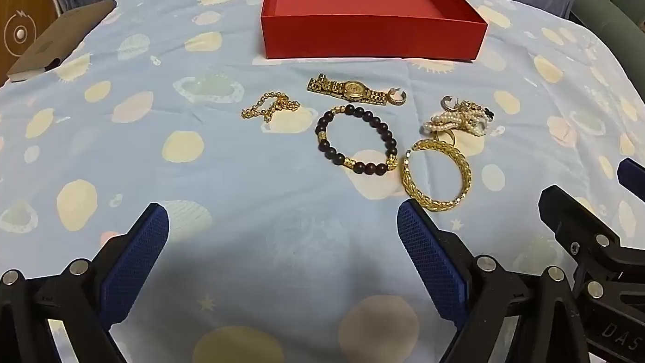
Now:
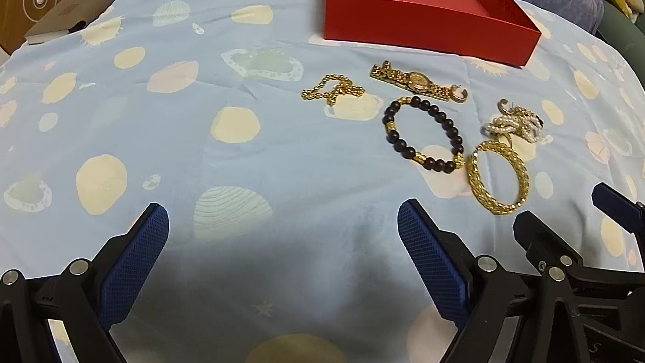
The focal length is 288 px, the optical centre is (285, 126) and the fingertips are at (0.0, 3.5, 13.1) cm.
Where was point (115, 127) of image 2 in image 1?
[87, 155]
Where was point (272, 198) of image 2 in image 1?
[212, 208]
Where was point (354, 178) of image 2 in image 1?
[284, 186]
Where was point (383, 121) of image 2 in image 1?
[315, 131]
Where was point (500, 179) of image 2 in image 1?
[439, 177]
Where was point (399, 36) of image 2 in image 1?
[340, 48]
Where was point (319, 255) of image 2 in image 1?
[252, 257]
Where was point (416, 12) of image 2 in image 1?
[355, 22]
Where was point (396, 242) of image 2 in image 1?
[325, 243]
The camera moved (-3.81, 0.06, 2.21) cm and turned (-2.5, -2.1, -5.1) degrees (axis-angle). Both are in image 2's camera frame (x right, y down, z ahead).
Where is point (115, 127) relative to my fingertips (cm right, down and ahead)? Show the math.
Match in image 1: (87, 155)
Lens distortion: too large to triangulate
Estimated depth ~ 19.9 cm
Right of the camera ~ -13.4 cm
Down from the camera ~ 0.1 cm
From the fingertips = (right, down, depth) - fingertips = (-13.4, 0.1, 19.9) - (0.0, 3.5, 13.1) = (-13.4, -3.4, 6.8) cm
Would closing now pinch that exact spot? no
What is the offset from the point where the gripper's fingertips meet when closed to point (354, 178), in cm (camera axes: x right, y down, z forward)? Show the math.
Match in image 1: (284, 186)
Lens distortion: small
Corrected for the turn = (284, 186) rotated by (2.5, 2.1, 5.1) degrees = (290, 173)
Parallax in x = 290 - 354 = -64 px
Pixels from centre = 290 - 285 = 5 px
Depth = (focal length * move right - pixels from centre * move ahead) / parallax = (288 * (-3.81) - 5 * 2.21) / (-64) = (-1097.28 - 11.05) / (-64) = -1108.33 / (-64) = 17.3 cm
Right of the camera ~ 4.3 cm
Down from the camera ~ 3.2 cm
From the fingertips = (right, down, depth) - fingertips = (4.3, 3.2, 17.3) - (0.0, 3.5, 13.1) = (4.3, -0.3, 4.2) cm
Would closing now pinch that exact spot? no
